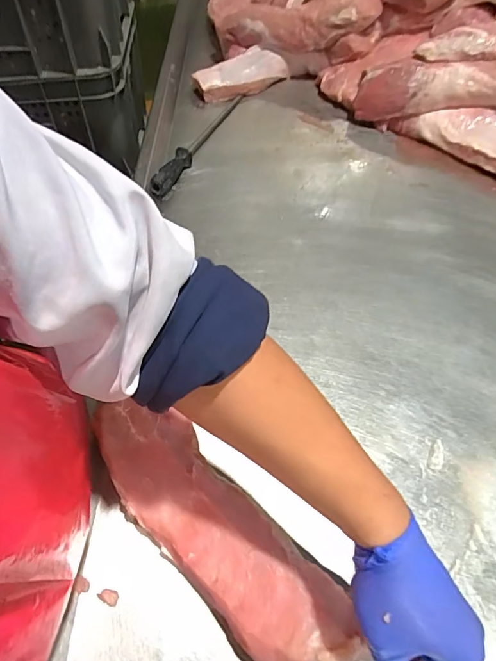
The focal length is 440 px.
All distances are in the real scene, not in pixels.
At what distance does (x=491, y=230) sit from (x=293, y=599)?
2.270 ft

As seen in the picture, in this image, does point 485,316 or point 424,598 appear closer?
point 424,598

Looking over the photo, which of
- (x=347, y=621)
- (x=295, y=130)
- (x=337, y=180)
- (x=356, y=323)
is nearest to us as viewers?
(x=347, y=621)

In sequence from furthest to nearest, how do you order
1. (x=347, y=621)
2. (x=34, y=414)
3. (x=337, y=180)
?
(x=337, y=180) > (x=347, y=621) > (x=34, y=414)

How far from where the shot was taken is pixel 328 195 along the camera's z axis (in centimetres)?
88.0

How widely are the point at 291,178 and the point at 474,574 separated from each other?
0.687 meters

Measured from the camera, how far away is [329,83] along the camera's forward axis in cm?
104.7

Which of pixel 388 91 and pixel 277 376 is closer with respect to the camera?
pixel 277 376

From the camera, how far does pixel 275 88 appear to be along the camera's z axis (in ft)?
3.567

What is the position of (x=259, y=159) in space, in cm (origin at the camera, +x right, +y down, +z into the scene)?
(0.7, -34.3, 91.1)

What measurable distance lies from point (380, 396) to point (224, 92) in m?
0.772

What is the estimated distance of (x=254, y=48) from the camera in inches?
41.75

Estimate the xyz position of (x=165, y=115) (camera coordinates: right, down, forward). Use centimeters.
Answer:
(-20.9, -50.3, 102.7)

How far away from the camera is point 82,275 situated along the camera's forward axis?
0.776 ft

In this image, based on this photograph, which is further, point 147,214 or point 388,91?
point 388,91

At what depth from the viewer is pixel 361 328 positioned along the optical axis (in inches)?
27.03

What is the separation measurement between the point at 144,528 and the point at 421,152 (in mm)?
873

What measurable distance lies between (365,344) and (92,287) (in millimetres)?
499

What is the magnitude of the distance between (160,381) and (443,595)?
0.238 meters

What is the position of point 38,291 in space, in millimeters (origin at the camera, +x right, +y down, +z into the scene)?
(-121, -22, 234)

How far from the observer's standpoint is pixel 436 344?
674 millimetres

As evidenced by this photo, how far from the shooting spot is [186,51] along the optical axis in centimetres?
122.1

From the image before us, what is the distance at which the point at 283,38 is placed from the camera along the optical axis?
1.052 meters
